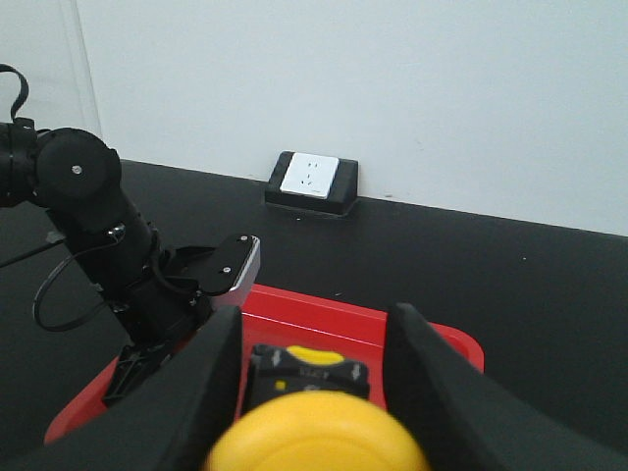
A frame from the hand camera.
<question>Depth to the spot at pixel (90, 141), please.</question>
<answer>Roughly 32.5cm.</answer>
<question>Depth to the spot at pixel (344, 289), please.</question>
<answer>Roughly 63.1cm.</answer>
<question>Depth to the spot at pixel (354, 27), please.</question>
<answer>Roughly 77.7cm.</answer>
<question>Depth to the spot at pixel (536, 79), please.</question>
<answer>Roughly 72.1cm.</answer>
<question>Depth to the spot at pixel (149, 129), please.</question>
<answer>Roughly 100.6cm.</answer>
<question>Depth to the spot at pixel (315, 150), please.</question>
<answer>Roughly 89.5cm.</answer>
